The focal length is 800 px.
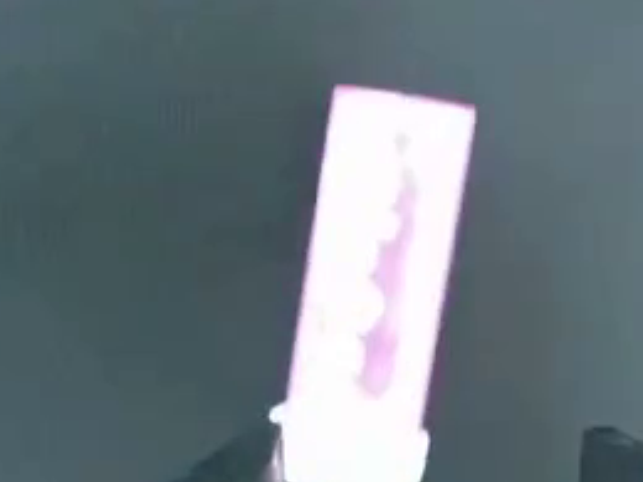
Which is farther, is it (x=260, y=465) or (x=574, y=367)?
(x=574, y=367)

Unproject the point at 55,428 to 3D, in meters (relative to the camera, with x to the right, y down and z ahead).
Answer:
(-0.045, 0.032, 0.135)

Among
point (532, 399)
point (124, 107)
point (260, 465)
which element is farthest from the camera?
point (532, 399)

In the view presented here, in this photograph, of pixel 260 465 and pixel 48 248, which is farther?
pixel 48 248

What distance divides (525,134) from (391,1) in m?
0.033

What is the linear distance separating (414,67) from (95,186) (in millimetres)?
55

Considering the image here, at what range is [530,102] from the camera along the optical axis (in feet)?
0.459

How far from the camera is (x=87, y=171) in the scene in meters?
0.127

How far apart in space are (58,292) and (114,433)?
1.05 inches

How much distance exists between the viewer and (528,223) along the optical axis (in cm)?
14.5

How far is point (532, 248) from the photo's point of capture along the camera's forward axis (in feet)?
0.480

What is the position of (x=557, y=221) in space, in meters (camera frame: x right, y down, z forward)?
(0.043, -0.004, 0.146)

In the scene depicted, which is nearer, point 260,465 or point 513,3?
point 260,465

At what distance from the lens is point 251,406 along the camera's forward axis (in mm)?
142

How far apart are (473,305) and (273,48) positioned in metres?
0.058

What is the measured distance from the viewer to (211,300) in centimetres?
13.6

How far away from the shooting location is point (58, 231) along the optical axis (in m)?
0.128

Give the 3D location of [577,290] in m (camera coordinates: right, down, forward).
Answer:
(0.049, 0.009, 0.150)

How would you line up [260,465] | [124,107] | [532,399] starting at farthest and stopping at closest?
[532,399], [124,107], [260,465]

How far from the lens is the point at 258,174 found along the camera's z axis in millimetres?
133

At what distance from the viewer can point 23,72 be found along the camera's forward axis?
0.122 meters

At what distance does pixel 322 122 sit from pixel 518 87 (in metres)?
0.035

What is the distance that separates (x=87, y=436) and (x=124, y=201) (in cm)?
4.1
